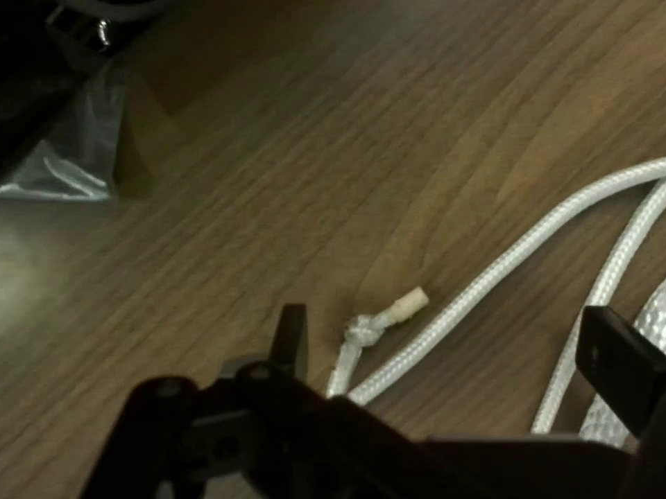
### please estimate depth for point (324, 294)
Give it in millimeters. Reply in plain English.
Seen from the camera, point (324, 294) lies at a depth of 173 mm.

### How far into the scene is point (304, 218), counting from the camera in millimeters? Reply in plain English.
The estimated depth of point (304, 218) from the camera is 170 mm.

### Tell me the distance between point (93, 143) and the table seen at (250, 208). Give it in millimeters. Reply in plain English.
A straight line from point (93, 143) to the table seen at (250, 208) would be 52 mm long.

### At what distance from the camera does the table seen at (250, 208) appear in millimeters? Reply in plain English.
In camera coordinates, the table seen at (250, 208) has a depth of 170 mm.

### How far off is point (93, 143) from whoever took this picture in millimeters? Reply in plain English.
The range from the camera to point (93, 143) is 162 mm.

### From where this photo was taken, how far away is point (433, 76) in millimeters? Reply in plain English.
The distance between the camera and point (433, 76) comes out to 165 mm.

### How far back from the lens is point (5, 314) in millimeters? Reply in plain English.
In this image, the depth of point (5, 314) is roughly 175 mm.

